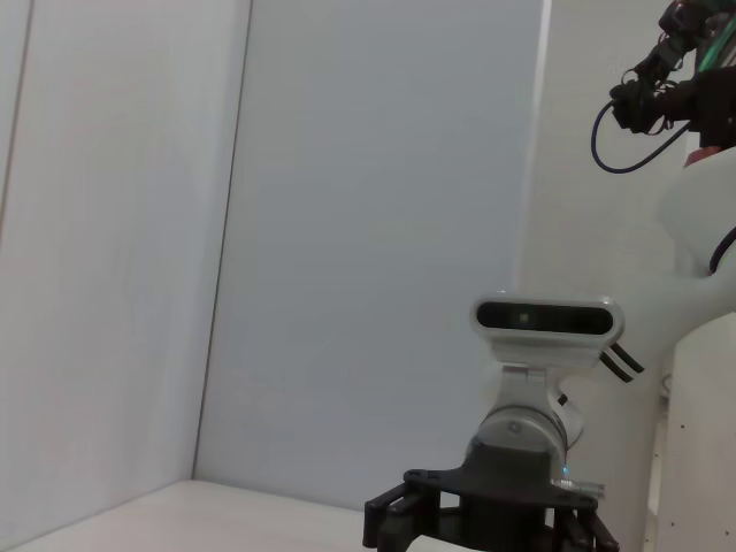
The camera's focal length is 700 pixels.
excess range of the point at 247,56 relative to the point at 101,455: 18.7 cm.
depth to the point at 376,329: 84.7 cm.
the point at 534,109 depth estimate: 82.3 cm.
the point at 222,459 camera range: 88.3 cm.
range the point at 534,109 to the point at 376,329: 31.8 cm.
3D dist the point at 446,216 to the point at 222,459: 41.1 cm.
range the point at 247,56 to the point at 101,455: 51.5 cm.
